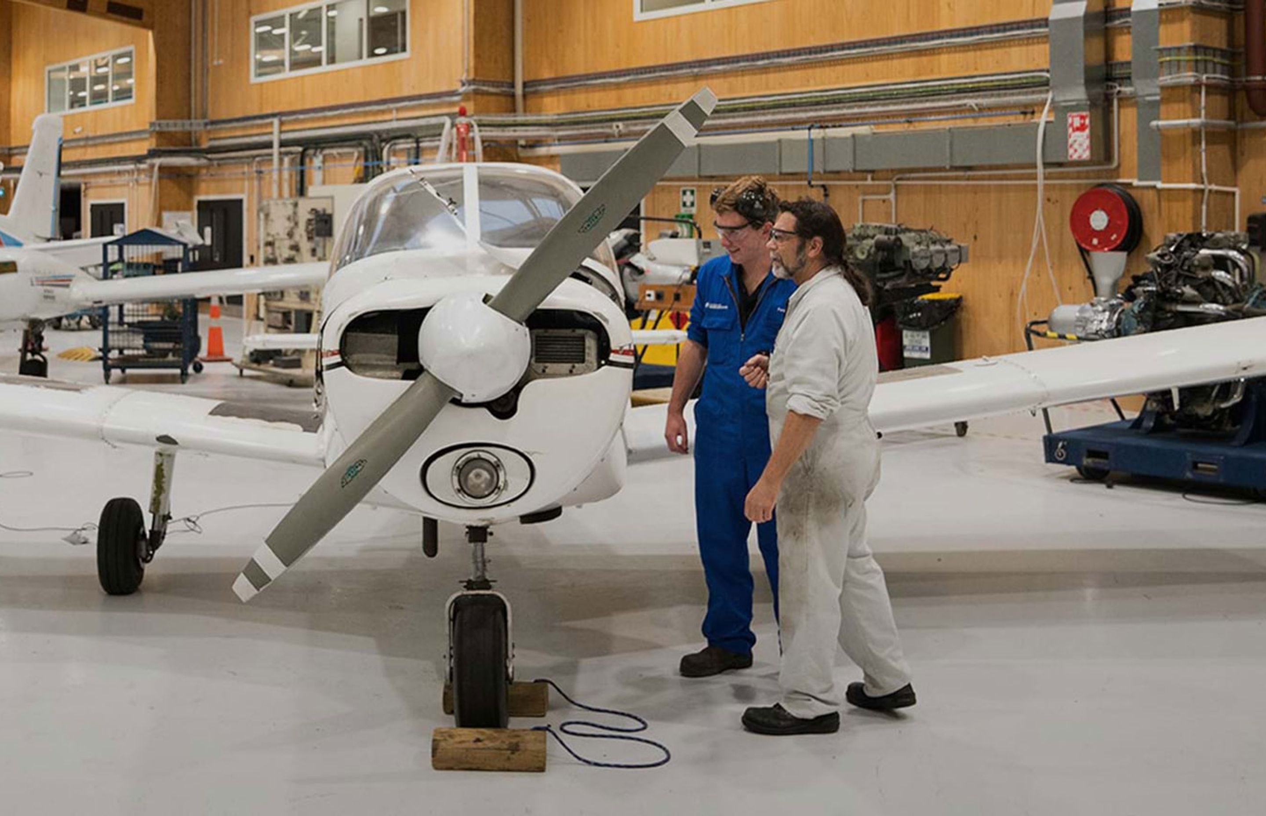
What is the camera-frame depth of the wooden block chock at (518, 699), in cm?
424.2
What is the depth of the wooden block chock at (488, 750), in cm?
380.1
